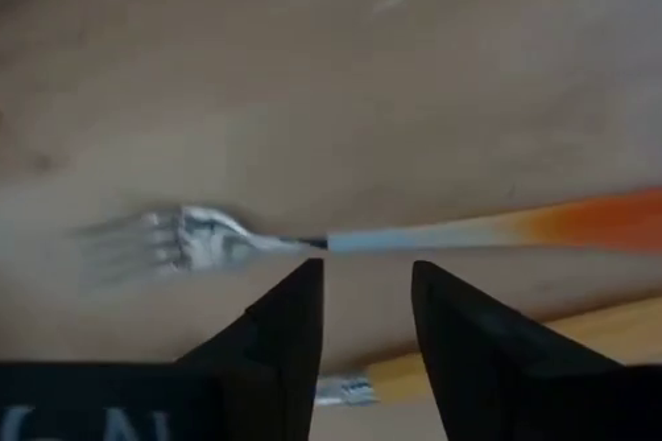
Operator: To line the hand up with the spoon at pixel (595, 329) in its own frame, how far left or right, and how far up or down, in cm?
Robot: right 7.0, down 2.4
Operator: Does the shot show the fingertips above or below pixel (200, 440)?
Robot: above
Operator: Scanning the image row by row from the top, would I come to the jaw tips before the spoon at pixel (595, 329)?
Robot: yes
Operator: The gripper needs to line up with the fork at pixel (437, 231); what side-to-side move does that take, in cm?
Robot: right 2.0
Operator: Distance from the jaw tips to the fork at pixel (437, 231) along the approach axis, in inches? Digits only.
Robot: 0.8
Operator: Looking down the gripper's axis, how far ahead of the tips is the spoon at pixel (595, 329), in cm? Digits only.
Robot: 1.3
